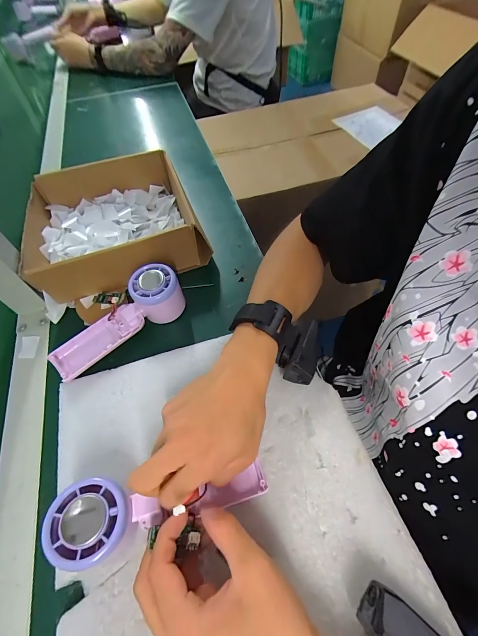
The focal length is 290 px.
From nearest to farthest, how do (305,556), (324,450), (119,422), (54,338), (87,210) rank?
(305,556), (324,450), (119,422), (54,338), (87,210)

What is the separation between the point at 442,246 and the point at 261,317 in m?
0.152

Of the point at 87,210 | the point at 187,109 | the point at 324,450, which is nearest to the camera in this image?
the point at 324,450

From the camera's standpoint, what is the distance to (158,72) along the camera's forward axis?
2.658 ft

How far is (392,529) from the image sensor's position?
0.240 m

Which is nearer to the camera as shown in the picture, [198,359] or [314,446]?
[314,446]

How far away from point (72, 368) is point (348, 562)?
324 millimetres

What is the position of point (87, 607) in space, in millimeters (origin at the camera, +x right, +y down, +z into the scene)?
(-115, 220, 223)

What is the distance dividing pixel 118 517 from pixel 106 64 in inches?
45.70

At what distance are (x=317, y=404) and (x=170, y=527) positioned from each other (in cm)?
16.8

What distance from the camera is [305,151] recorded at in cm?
75.8

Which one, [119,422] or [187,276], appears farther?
[187,276]

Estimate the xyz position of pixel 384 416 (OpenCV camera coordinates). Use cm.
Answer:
(13.8, 9.4, 27.9)

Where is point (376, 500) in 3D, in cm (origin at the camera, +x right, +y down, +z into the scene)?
(11.8, 15.6, 25.1)

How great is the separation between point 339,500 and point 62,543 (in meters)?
0.214

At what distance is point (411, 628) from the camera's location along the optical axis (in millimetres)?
186

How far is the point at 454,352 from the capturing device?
21.1 cm

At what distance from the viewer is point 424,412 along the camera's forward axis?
0.727ft

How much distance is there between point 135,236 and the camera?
1.426 feet

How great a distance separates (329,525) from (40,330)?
38.8 centimetres

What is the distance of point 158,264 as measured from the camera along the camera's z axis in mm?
351

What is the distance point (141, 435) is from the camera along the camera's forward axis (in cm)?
29.2

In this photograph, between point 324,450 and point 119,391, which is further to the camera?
point 119,391
